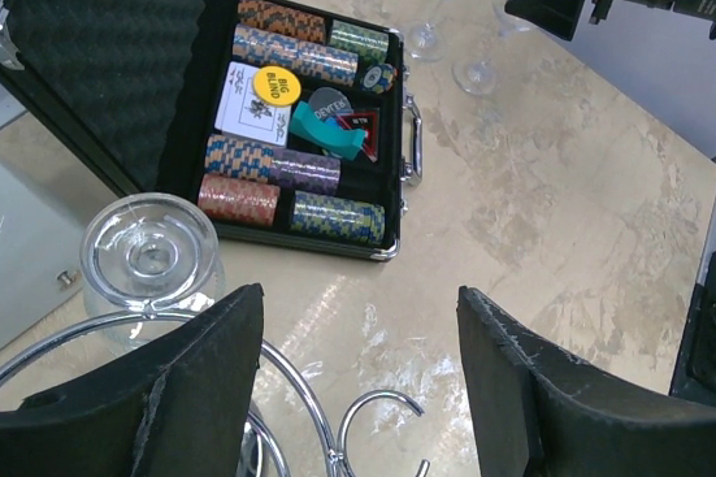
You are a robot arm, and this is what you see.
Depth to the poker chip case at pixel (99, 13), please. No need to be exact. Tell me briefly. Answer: Maybe 35 centimetres.
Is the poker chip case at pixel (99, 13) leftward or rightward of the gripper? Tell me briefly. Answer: left
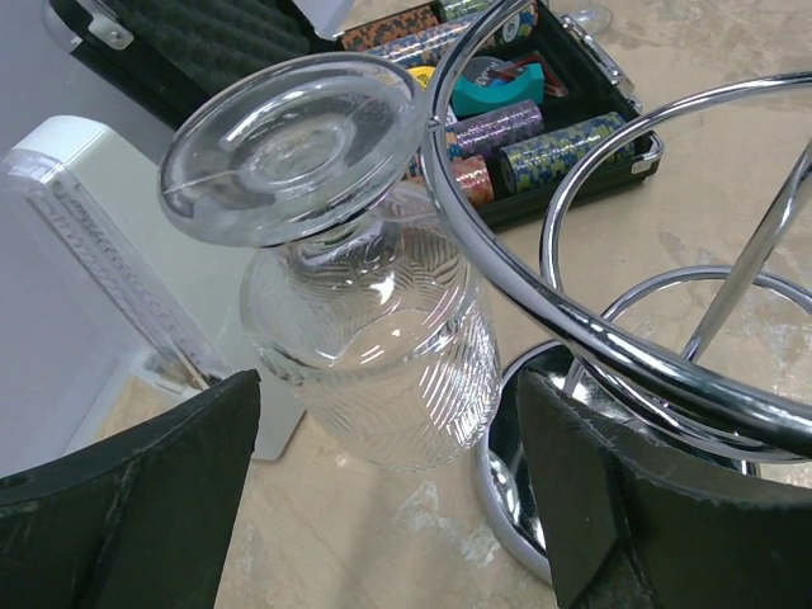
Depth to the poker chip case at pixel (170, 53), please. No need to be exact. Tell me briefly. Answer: Maybe 24 centimetres.
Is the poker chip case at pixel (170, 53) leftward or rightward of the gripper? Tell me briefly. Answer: left
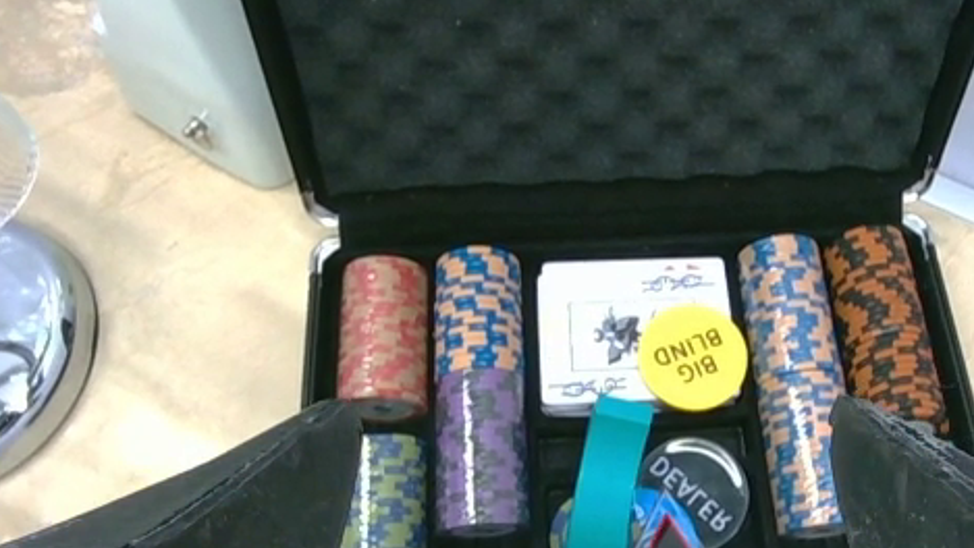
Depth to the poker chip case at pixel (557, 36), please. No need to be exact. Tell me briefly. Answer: Maybe 34 centimetres.
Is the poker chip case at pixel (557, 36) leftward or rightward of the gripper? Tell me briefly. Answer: left
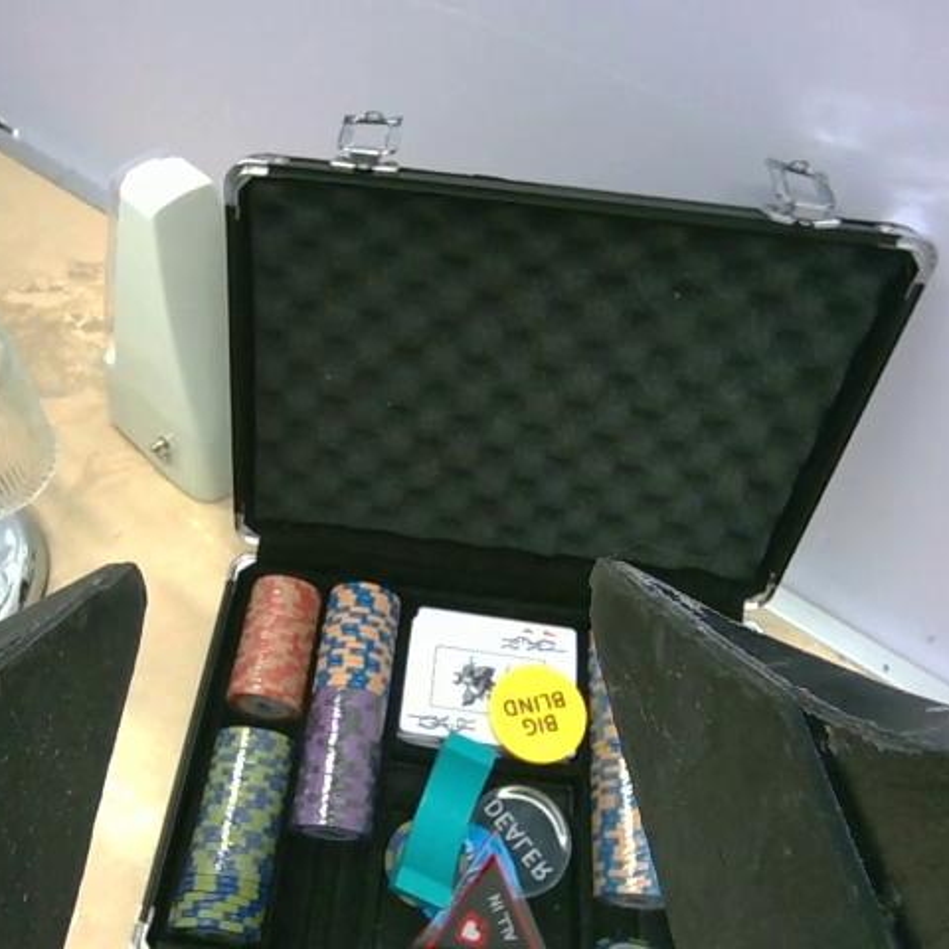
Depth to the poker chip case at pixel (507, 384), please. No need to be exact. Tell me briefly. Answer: Maybe 38 centimetres.
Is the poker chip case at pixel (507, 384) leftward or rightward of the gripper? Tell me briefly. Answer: right
